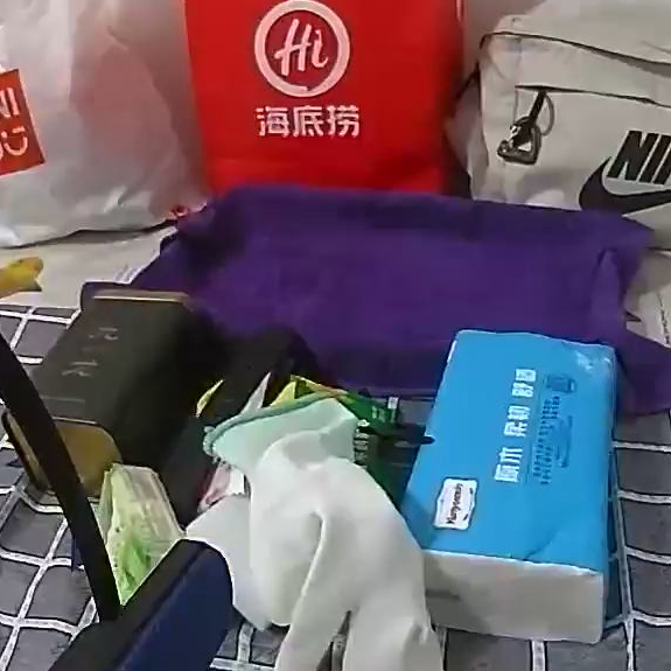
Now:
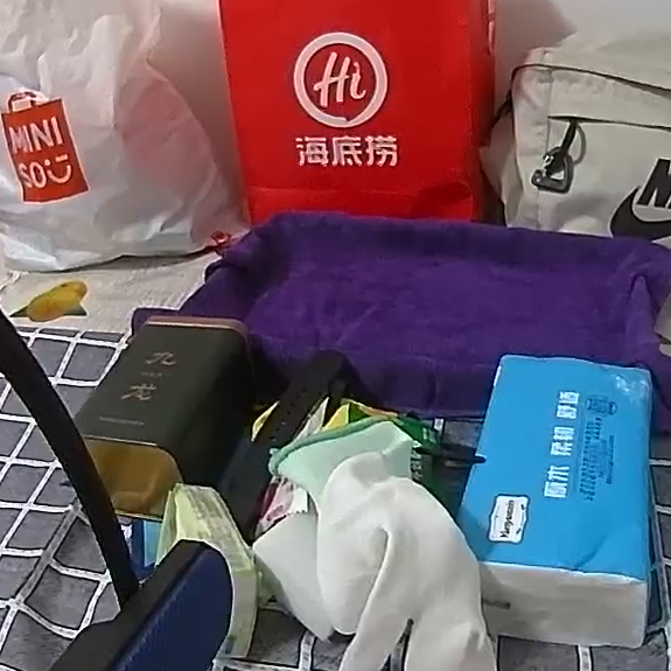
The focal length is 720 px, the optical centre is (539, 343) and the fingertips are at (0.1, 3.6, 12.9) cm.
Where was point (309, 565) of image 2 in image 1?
[244, 551]
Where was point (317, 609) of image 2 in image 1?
[253, 598]
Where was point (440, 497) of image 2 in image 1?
[381, 480]
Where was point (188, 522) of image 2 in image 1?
[123, 504]
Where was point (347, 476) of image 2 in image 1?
[279, 457]
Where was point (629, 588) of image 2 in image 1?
[585, 580]
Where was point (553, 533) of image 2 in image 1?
[504, 520]
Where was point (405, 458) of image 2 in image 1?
[347, 437]
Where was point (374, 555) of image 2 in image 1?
[308, 541]
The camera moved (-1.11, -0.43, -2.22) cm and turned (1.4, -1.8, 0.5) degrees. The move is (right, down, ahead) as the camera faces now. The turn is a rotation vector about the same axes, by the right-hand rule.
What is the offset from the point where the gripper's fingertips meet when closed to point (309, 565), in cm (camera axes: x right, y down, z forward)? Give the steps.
In image 1: (244, 551)
Lens distortion: too large to triangulate
Depth by eye ≈ 28.9 cm
Right of the camera ≈ -9.9 cm
Down from the camera ≈ 9.6 cm
Offset = (right, down, depth) − fingertips = (-9.9, 9.6, 28.9) − (0.1, 3.6, 12.9) = (-10.0, 6.0, 16.0) cm
Between the fingers? no
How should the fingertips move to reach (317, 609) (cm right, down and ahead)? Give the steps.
In image 1: (253, 598)
Lens distortion: too large to triangulate
Depth by eye ≈ 28.8 cm
Right of the camera ≈ -9.6 cm
Down from the camera ≈ 11.6 cm
Offset = (right, down, depth) − fingertips = (-9.6, 11.6, 28.8) − (0.1, 3.6, 12.9) = (-9.7, 8.0, 15.9) cm
Between the fingers? no
